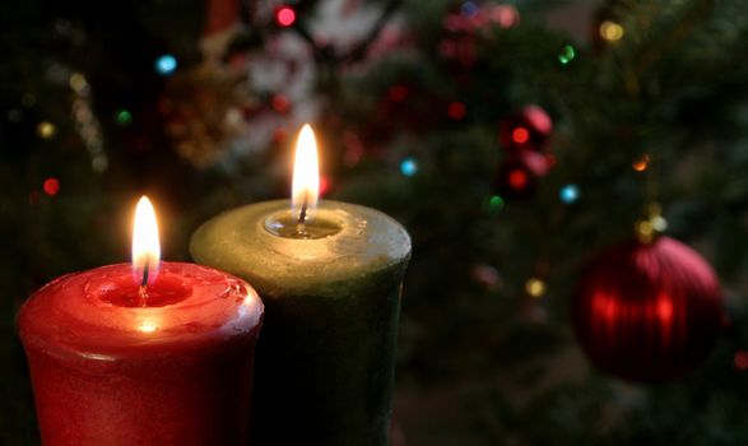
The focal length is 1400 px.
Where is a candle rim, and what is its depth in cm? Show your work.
Position in the image: (131, 335)
Opposite edges: (17, 323), (261, 315)
Apparent size = √((261 - 17)² + (323 - 315)²) = 244 px
Physical size ≈ 6.3 cm
Depth = focal length · physical size / apparent size = 1400 · 6.3 / 244 = 36.1 cm
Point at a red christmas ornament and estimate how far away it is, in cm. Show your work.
Position in the image: (649, 310)
Opposite edges: (580, 340), (716, 279)
Apparent size = √((716 - 580)² + (340 - 279)²) = 149 px
Physical size ≈ 7.4 cm
Depth = focal length · physical size / apparent size = 1400 · 7.4 / 149 = 69.5 cm
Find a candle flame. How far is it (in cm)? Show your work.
Position in the image: (305, 175)
Opposite edges: (302, 222), (307, 124)
Apparent size = √((307 - 302)² + (222 - 124)²) = 98 px
Physical size ≈ 3.2 cm
Depth = focal length · physical size / apparent size = 1400 · 3.2 / 98 = 45.7 cm
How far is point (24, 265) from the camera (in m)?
0.644
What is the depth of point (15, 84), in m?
0.646
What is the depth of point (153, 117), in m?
0.731
